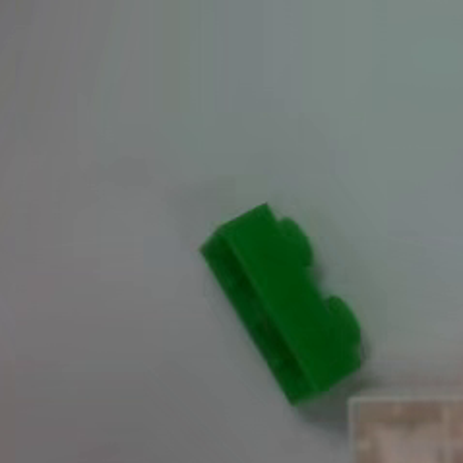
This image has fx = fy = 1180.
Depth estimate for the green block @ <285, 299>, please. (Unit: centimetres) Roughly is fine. Approximately 19 centimetres
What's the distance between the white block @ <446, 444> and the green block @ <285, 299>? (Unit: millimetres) Approximately 35 millimetres
